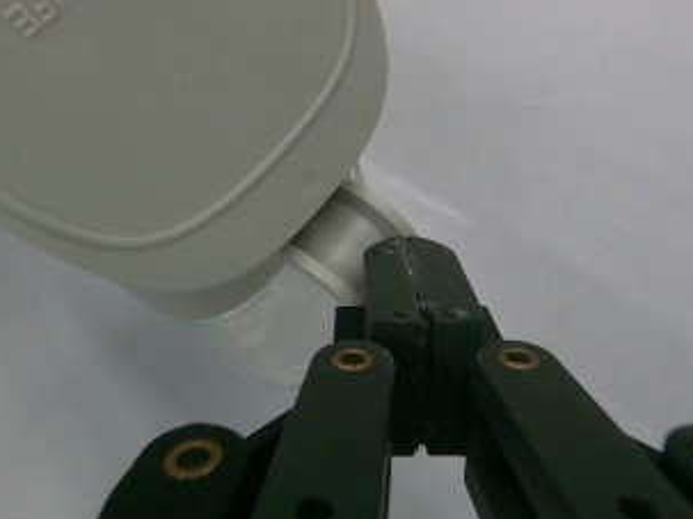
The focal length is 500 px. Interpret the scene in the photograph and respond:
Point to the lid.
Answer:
[110,120]

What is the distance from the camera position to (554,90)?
0.721 feet

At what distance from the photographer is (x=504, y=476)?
0.065 m

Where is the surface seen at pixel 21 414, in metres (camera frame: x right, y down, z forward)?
(-0.135, 0.065, 0.211)

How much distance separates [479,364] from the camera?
2.80 inches

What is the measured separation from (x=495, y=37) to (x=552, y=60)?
34 mm

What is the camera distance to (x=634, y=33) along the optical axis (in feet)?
0.733

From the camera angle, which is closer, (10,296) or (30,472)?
(30,472)

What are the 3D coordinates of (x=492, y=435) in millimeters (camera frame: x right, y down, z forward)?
(20, 24, 68)

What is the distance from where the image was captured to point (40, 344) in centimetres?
22.8

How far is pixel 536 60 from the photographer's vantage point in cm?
23.2

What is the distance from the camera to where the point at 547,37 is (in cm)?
23.7

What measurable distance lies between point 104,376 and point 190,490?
0.587ft

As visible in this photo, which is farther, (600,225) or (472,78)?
(472,78)

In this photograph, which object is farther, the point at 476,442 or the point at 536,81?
the point at 536,81

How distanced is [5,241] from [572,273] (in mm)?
280

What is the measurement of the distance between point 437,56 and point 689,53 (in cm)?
11.2

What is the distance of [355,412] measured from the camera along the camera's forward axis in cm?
6.1
